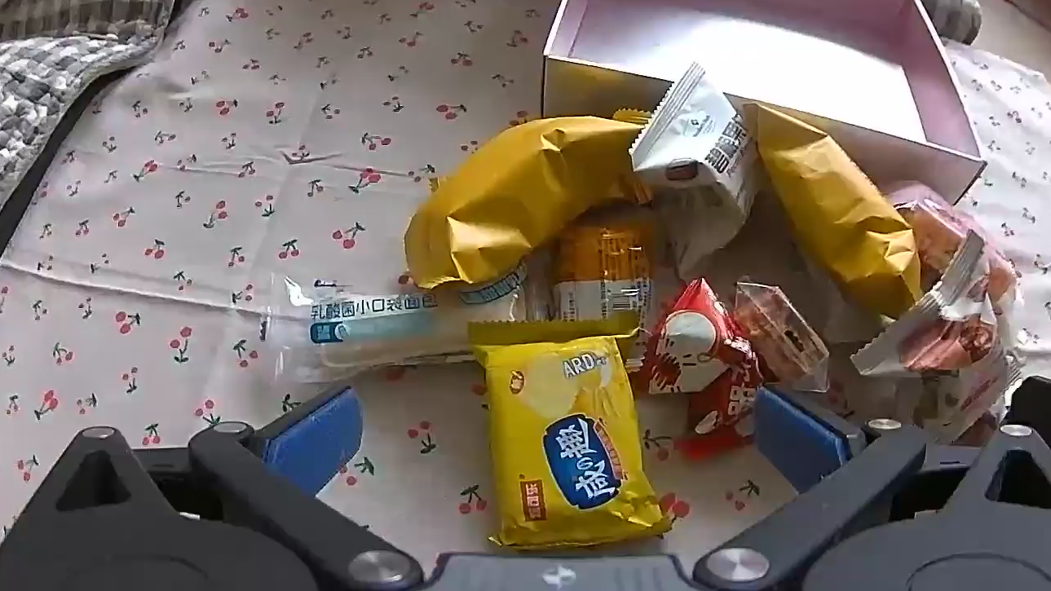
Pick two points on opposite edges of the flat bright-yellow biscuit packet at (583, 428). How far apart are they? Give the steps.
Physical span ≈ 5.4 cm
Opposite edges: (490, 439), (637, 423)
Span in pixels = sqrt((637 - 490)^2 + (439 - 423)^2) = 148 px
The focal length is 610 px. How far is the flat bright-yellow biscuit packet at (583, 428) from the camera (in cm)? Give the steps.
Depth = focal length * physical span / span in pixels = 610 * 5.4 / 148 = 22.3 cm
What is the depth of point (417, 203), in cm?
30.2
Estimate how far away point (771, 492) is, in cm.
21.6
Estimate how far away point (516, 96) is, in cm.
34.9
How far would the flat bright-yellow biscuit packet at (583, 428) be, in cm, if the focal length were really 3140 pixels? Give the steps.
Depth = focal length * physical span / span in pixels = 3140 * 5.4 / 148 = 114.6 cm
